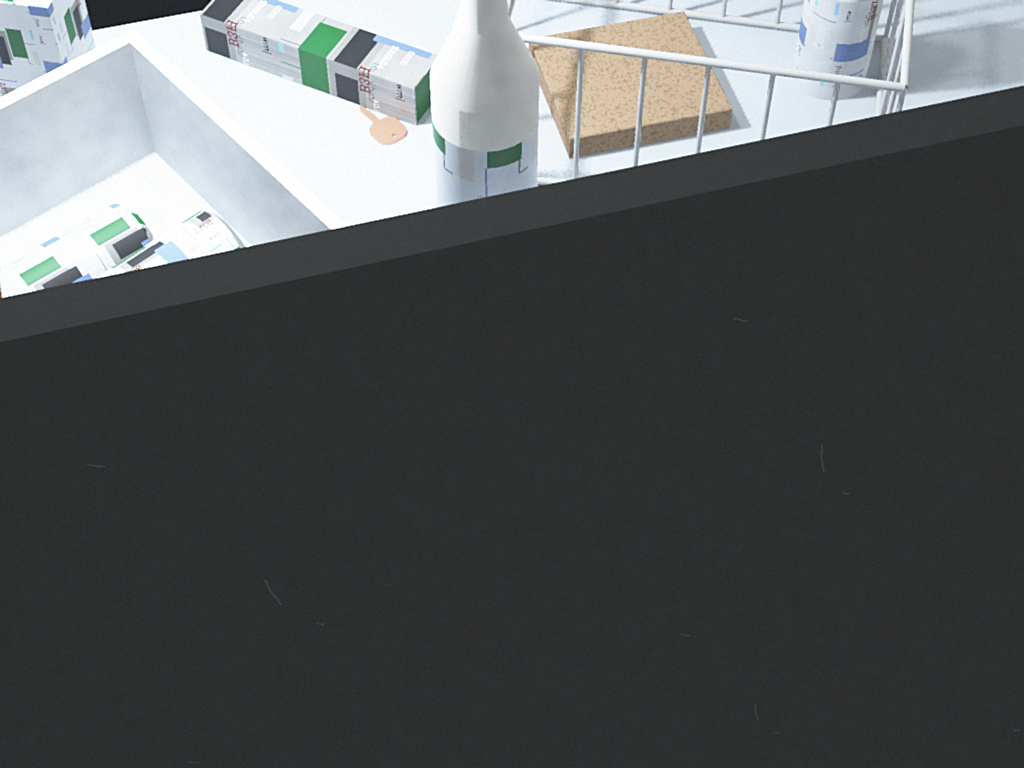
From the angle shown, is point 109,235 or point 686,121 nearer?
point 109,235

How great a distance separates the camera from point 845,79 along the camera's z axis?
48.65 inches

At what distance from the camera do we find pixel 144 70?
4.309 ft

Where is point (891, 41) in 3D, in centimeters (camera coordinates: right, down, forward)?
(31.2, -28.2, 141.2)

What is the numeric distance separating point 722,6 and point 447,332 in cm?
91.4

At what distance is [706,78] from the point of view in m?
1.260

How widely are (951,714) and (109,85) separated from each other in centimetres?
77.0

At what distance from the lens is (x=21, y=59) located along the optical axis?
1.358 meters

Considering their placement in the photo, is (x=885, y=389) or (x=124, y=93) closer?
(x=885, y=389)

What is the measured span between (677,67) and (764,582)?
659 mm

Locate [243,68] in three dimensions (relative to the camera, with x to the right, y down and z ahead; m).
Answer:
(-0.229, -0.269, 1.463)

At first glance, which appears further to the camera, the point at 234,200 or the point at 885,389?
the point at 234,200

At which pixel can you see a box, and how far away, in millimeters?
(322,54), 1413 millimeters

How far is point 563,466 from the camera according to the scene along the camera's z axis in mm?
747

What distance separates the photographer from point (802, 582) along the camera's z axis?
2.950 feet

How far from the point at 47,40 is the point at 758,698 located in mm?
757

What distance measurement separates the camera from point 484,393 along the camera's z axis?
689mm

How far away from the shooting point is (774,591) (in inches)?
35.35
